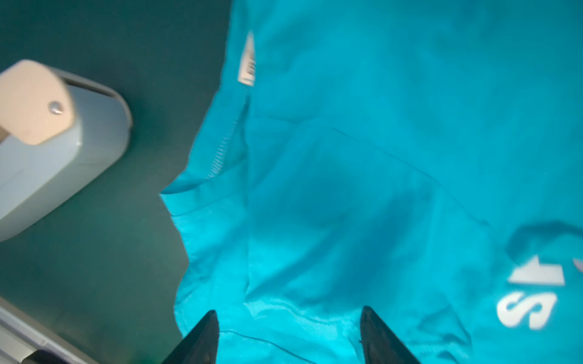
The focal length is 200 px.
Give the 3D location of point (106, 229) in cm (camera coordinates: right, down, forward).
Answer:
(-14.3, 2.9, 15.9)

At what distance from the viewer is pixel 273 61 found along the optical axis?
0.12m

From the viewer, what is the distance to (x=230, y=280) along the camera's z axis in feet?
0.47

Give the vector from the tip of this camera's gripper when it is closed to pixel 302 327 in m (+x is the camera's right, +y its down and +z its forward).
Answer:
(0.010, 0.044, 0.056)

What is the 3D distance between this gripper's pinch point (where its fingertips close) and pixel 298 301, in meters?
0.05

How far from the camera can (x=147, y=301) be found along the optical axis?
166mm

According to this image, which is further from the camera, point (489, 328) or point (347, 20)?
point (489, 328)

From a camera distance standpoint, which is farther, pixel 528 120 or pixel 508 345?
pixel 508 345

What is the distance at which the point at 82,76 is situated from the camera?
143 millimetres

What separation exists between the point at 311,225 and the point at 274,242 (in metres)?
0.03

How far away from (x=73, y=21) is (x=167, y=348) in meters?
0.24

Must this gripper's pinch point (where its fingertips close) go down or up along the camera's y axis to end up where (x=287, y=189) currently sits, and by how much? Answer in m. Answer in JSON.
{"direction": "up", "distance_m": 0.050}

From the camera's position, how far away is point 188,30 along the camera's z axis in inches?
5.21

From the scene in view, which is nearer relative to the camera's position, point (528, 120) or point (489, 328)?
point (528, 120)

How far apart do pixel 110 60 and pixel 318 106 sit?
0.480ft

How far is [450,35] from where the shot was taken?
11.3cm

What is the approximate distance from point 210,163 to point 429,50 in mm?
145

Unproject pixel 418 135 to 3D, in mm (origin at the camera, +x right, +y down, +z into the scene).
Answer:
(76, -30, 119)

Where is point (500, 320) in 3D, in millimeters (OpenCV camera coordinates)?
(144, 84, 139)

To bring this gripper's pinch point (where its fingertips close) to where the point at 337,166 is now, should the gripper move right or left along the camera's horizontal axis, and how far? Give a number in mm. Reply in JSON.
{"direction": "right", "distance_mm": 30}

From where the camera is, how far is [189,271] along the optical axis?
14.8 centimetres

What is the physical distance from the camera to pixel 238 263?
0.14m

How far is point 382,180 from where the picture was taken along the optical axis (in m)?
0.12

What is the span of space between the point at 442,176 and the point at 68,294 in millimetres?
297
